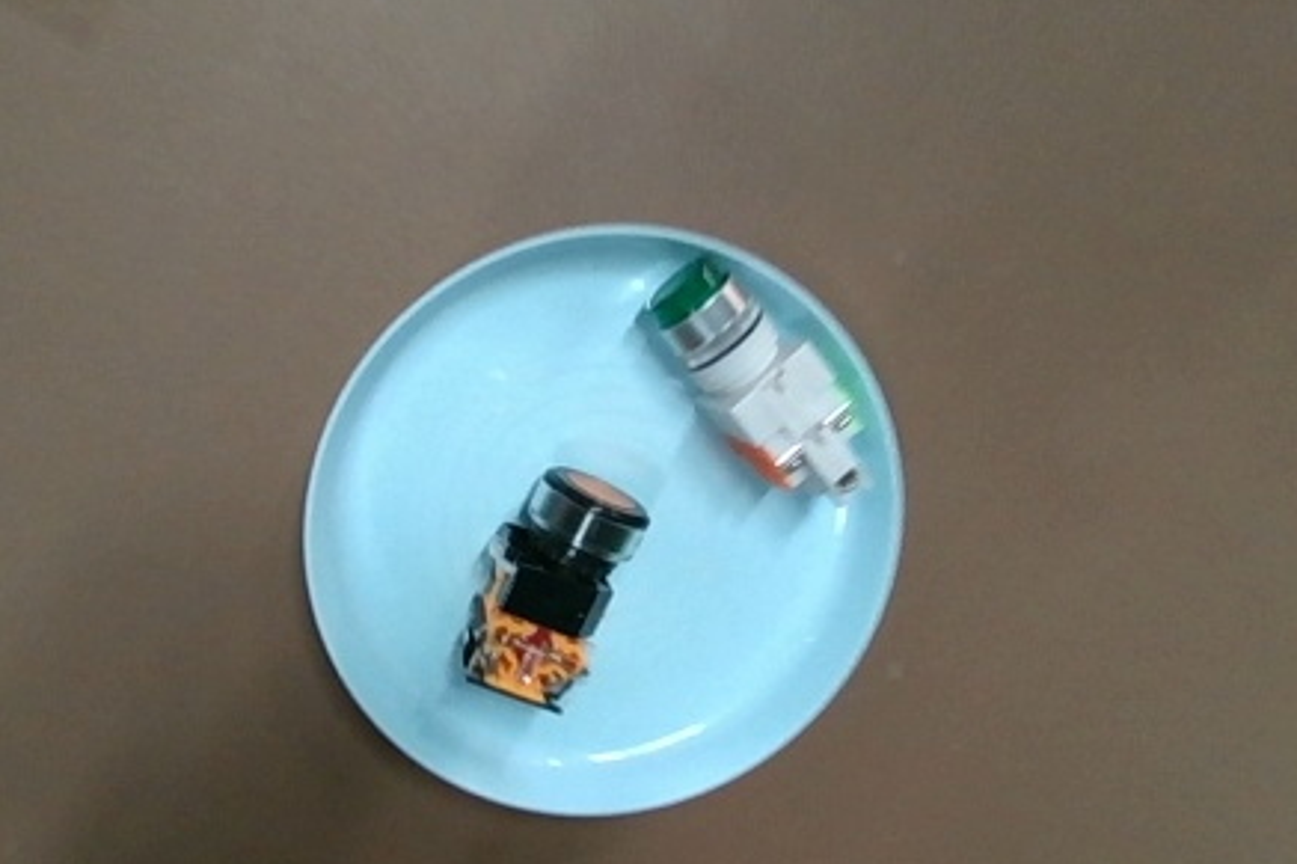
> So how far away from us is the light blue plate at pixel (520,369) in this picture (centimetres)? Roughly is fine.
Looks like 34 cm.
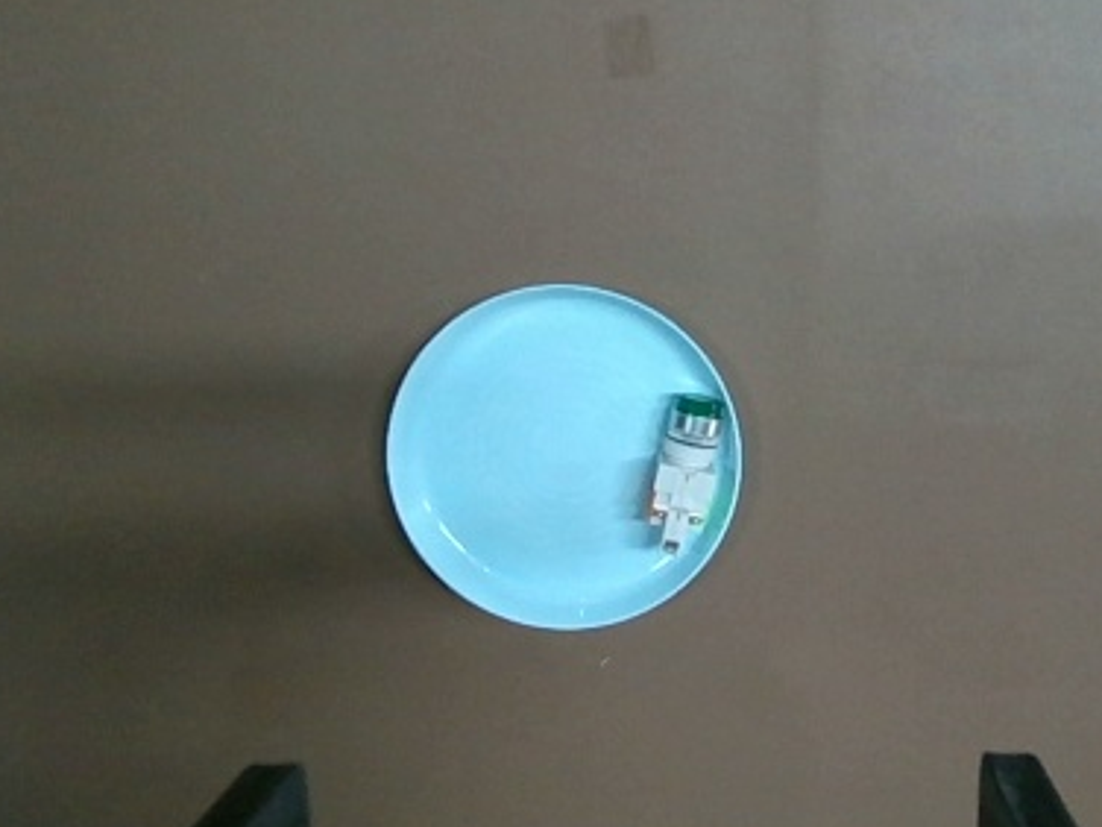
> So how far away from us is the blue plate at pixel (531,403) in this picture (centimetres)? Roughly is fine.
Looks like 60 cm.
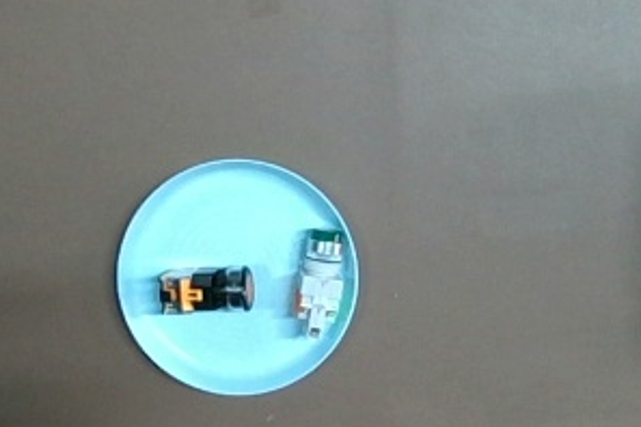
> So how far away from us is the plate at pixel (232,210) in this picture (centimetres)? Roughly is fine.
Looks like 65 cm.
